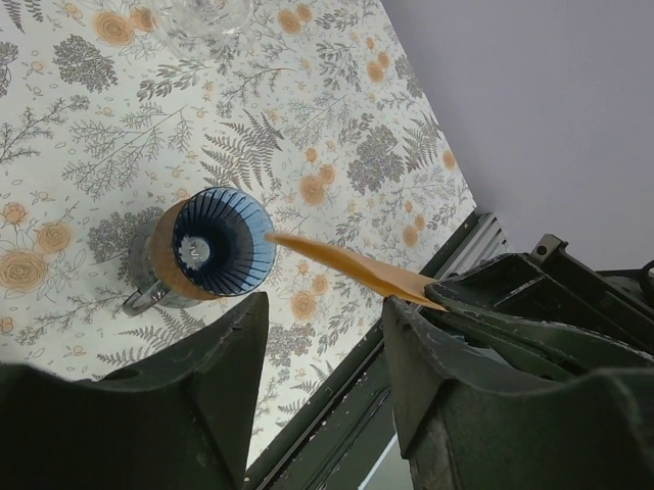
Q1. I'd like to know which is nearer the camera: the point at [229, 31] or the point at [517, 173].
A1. point at [229, 31]

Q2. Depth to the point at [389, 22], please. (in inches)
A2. 30.2

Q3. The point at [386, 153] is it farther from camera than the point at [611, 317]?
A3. Yes

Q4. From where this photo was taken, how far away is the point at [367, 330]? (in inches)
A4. 25.0

